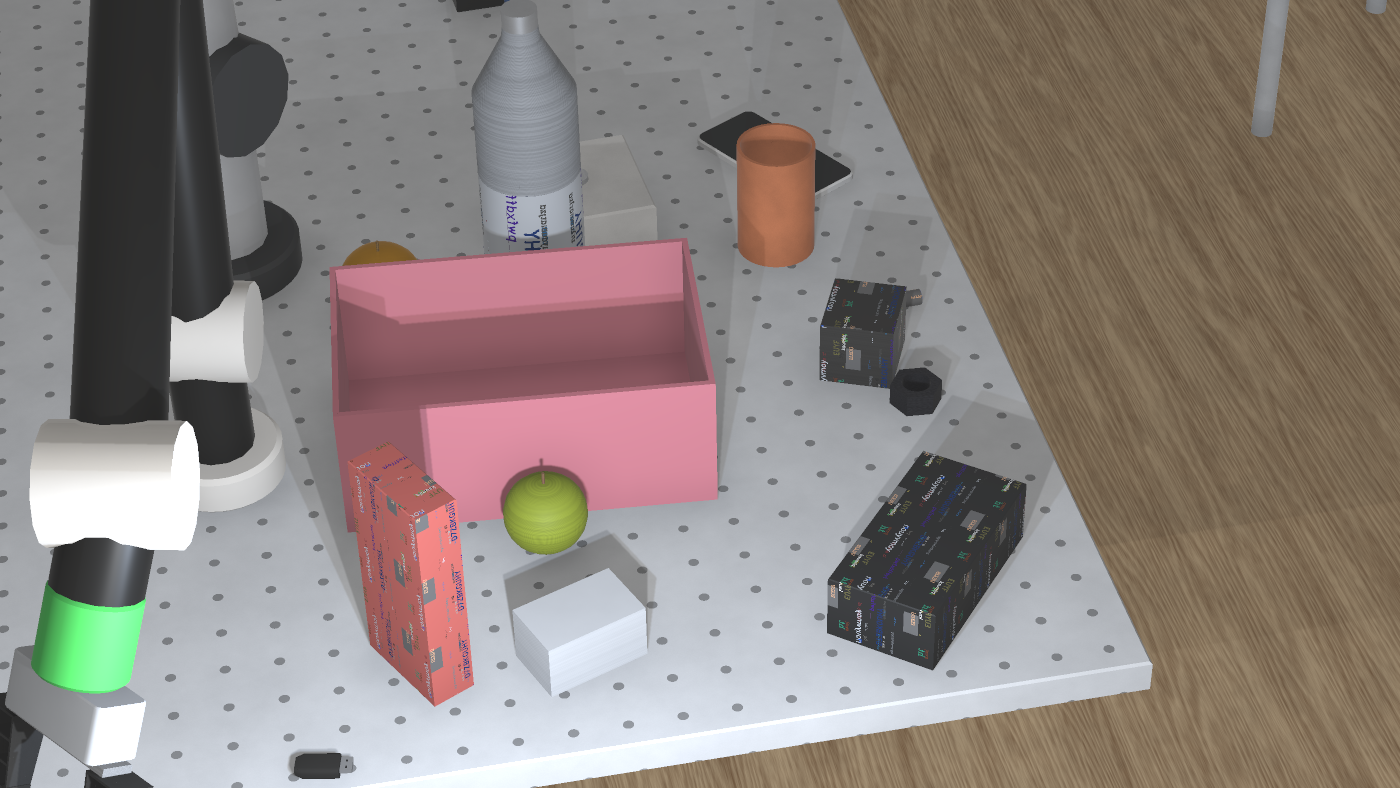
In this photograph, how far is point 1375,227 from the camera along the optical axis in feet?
11.79

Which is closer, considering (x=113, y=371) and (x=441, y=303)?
(x=113, y=371)

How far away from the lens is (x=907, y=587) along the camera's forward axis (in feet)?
6.90

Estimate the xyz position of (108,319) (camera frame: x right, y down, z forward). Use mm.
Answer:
(-374, -47, 1768)

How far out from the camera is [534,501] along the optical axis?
218.6 cm

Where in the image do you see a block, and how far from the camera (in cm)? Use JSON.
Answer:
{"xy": [580, 632], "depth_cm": 208.4}

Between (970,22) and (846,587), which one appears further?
(970,22)

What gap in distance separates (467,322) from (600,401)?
22.6 centimetres

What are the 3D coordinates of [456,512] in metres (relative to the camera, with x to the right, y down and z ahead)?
(-0.174, 0.085, 2.001)

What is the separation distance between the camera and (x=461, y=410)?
2.19 metres

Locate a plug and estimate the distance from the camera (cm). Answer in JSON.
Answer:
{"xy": [322, 765], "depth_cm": 203.3}

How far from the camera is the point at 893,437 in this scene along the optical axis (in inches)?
91.78

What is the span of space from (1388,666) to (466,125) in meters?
1.13

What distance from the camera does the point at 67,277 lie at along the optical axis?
2529mm

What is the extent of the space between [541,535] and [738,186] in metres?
0.46

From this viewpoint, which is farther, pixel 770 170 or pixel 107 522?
pixel 770 170

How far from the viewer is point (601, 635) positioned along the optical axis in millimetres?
2093

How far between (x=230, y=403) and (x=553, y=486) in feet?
0.89

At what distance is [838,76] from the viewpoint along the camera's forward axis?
9.095ft
